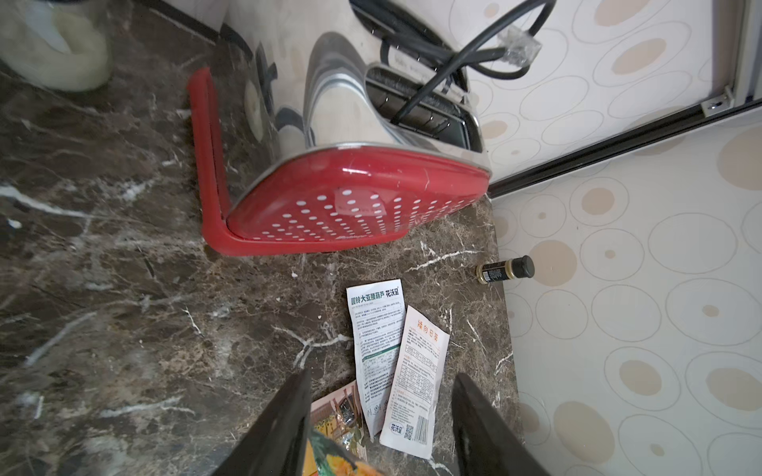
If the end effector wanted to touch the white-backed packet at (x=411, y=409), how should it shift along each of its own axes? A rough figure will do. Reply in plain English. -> In the tool frame, the white-backed packet at (x=411, y=409) is offset from the fingertips by 5 centimeters right, 28 centimeters down and 17 centimeters forward.
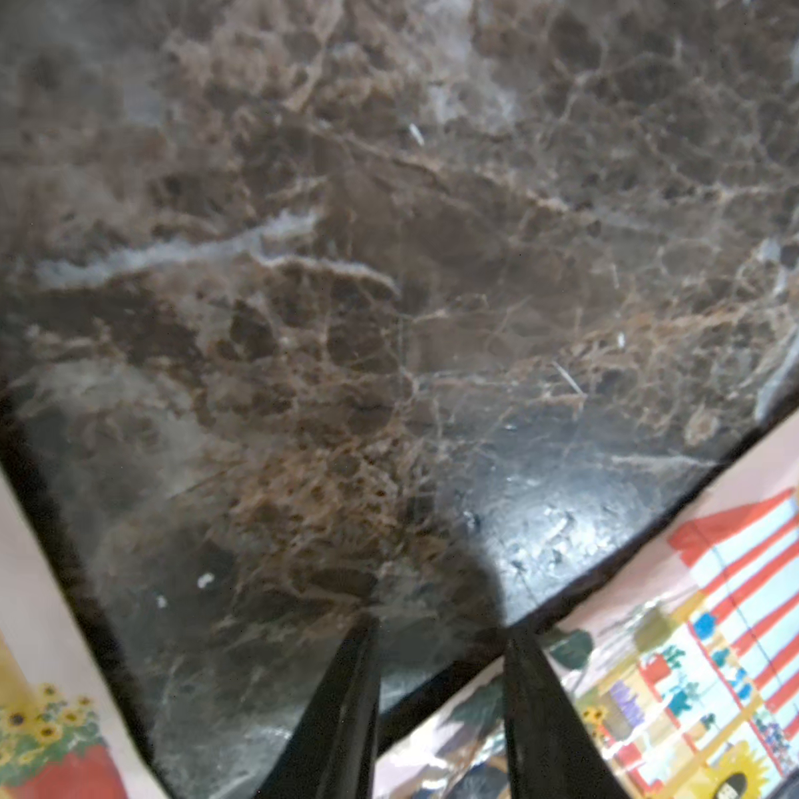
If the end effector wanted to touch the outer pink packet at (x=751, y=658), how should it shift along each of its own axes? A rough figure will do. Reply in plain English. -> In the tool frame, the outer pink packet at (x=751, y=658) is offset from the fingertips by 8 centimeters right, 2 centimeters down and 1 centimeter forward.
